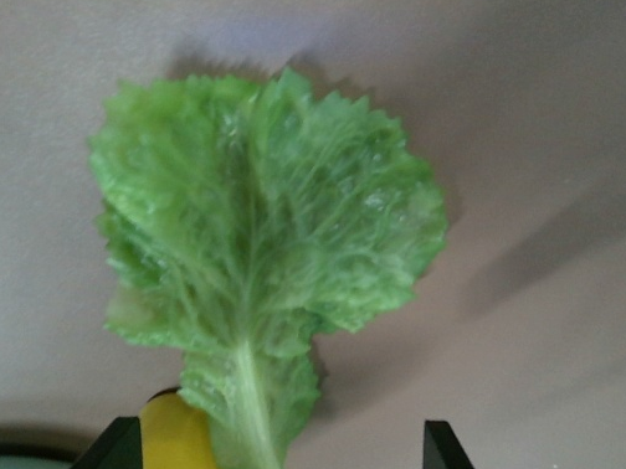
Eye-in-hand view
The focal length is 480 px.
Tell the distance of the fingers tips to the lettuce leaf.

5.7 centimeters

